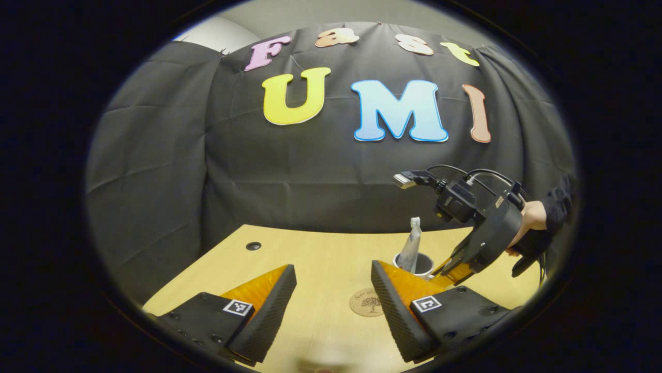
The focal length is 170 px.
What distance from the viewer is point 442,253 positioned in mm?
454

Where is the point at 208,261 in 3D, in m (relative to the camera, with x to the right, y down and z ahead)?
(-0.412, 0.278, 0.381)

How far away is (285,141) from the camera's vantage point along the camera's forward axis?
680 millimetres

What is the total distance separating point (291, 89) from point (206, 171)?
0.696 m

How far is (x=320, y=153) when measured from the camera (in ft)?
2.215

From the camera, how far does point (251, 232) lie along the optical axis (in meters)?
0.621

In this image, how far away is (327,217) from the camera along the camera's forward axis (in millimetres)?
722

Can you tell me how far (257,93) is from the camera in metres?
0.640

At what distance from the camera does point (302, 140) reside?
0.672 m

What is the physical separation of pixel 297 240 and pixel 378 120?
0.639 m

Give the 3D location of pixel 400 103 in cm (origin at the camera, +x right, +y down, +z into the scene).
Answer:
(30.1, -41.4, 57.4)

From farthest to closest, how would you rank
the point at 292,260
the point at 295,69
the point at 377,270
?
the point at 295,69 → the point at 292,260 → the point at 377,270

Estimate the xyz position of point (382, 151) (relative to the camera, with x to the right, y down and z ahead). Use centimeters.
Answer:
(21.2, -17.4, 63.6)

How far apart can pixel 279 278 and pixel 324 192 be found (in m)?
0.599

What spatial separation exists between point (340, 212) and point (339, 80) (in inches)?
27.45

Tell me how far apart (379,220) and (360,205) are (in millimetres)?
119

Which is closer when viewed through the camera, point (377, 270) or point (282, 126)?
point (377, 270)

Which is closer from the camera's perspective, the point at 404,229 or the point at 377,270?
the point at 377,270

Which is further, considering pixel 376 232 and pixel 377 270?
pixel 376 232

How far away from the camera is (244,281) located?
0.337 m

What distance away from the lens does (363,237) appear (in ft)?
2.016

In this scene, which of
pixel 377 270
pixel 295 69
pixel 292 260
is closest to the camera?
pixel 377 270

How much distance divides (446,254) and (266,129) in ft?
3.139
